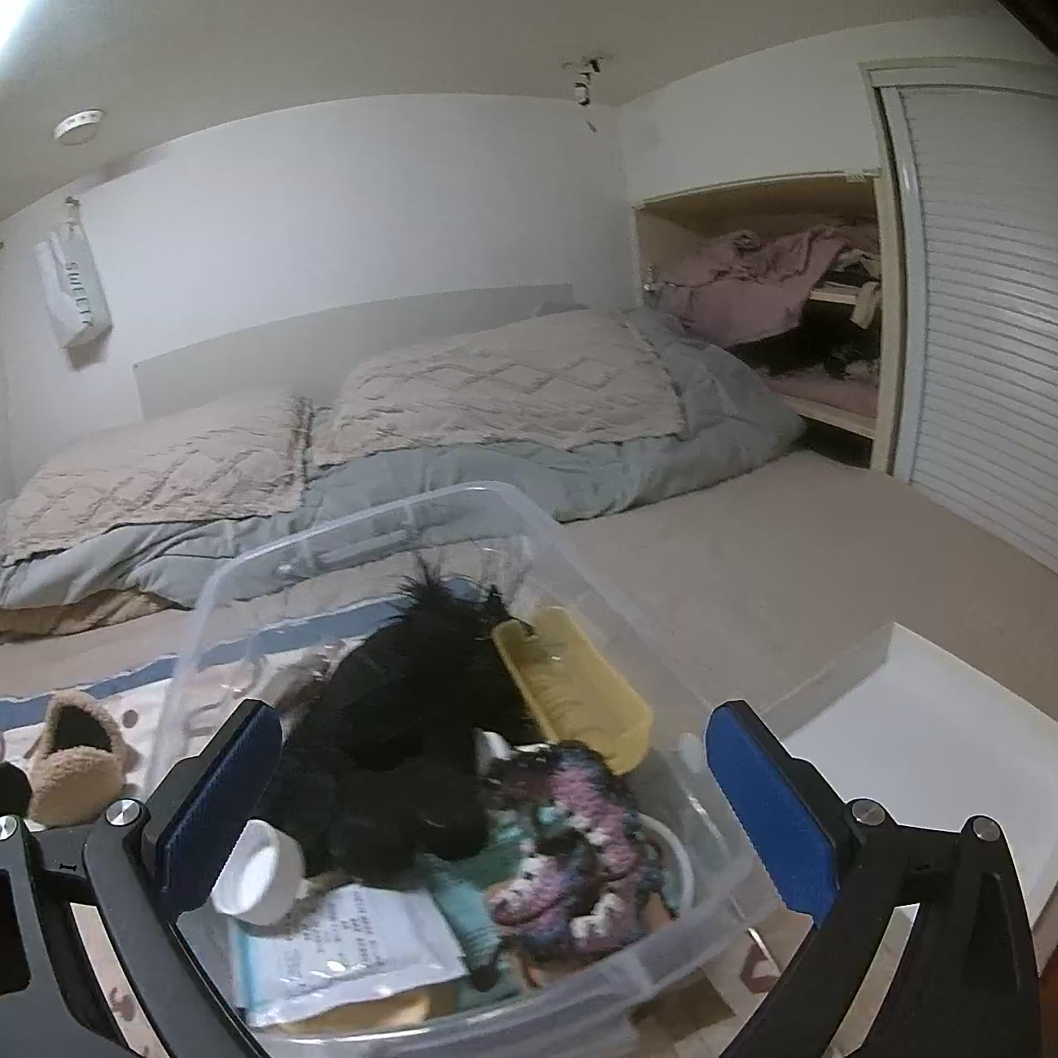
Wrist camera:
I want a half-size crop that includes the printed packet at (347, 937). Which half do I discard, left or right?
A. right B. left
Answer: A. right
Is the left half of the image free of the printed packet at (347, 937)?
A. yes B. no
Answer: B. no
